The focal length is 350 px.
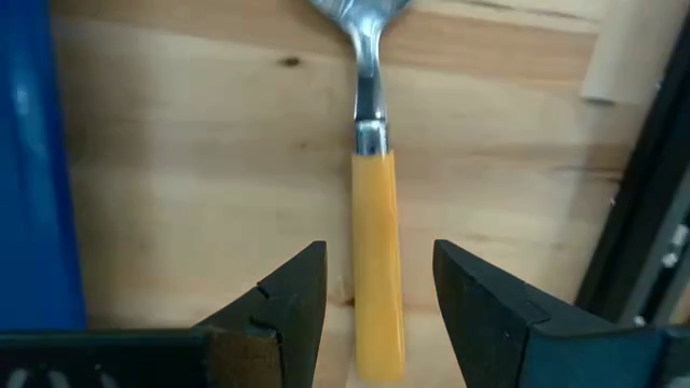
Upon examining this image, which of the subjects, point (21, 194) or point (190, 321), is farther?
point (190, 321)

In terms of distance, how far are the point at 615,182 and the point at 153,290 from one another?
0.176 metres

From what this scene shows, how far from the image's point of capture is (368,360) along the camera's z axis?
0.446 feet

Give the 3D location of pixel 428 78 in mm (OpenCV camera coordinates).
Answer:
(24, -37, 111)

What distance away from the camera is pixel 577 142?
0.122 metres

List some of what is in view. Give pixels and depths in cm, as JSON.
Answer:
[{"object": "spoon", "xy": [374, 227], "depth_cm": 11.9}]

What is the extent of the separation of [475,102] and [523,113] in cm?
1.7

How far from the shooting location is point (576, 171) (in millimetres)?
125

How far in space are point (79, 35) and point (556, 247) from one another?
0.176 m

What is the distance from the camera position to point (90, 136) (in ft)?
0.359

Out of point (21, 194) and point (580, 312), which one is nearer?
point (580, 312)

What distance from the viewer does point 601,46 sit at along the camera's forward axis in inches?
4.40

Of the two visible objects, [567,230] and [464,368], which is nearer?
[464,368]

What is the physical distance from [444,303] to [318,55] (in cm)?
8.2

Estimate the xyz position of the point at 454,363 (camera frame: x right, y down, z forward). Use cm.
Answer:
(4.4, 7.3, 15.0)

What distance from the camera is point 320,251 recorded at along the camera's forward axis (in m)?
0.095

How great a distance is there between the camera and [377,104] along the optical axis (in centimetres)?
10.9

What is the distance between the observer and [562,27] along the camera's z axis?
0.358 feet
